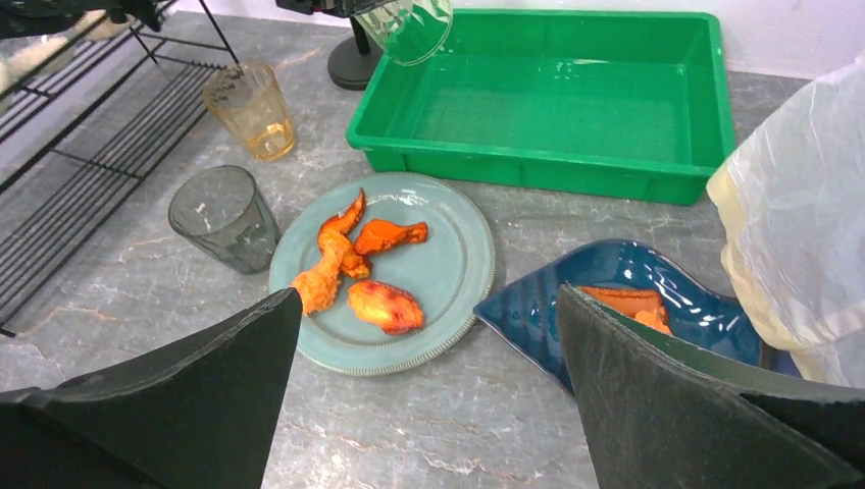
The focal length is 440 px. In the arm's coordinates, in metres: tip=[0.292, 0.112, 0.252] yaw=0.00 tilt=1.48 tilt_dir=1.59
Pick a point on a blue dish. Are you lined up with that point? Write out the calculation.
Blue dish: pixel (602, 267)
Going straight down, the gripper lands at: (468, 436)
Offset right in the picture ≈ 0.124 m
Offset up in the picture ≈ 0.129 m
Picture right, in the arm's axes = (cos(yaw), sin(yaw)) = (cos(0.00), sin(0.00)) = (1.000, 0.000)
Picture up, in the arm's axes = (-sin(yaw), cos(yaw)) = (0.000, 1.000)
Move = offset right × picture right + offset up × picture up = 0.124 × (1.000, 0.000) + 0.129 × (0.000, 1.000) = (0.124, 0.129) m
Target = tip + move = (0.292, 0.112) + (0.124, 0.129) = (0.416, 0.241) m
Distance to move = √(0.124² + 0.129²) = 0.179 m
Lined up (within 0.02 m)? 0.179 ≥ 0.02, so no
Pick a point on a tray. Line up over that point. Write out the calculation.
Tray: pixel (531, 169)
Going straight down, the gripper lands at: (468, 436)
Offset right in the picture ≈ 0.077 m
Offset up in the picture ≈ 0.238 m
Picture right, in the arm's axes = (cos(yaw), sin(yaw)) = (cos(0.00), sin(0.00)) = (1.000, 0.000)
Picture up, in the arm's axes = (-sin(yaw), cos(yaw)) = (0.000, 1.000)
Move = offset right × picture right + offset up × picture up = 0.077 × (1.000, 0.000) + 0.238 × (0.000, 1.000) = (0.077, 0.238) m
Target = tip + move = (0.292, 0.112) + (0.077, 0.238) = (0.369, 0.350) m
Distance to move = √(0.077² + 0.238²) = 0.250 m
Lined up before moving (within 0.02 m)? 0.250 ≥ 0.02, so no
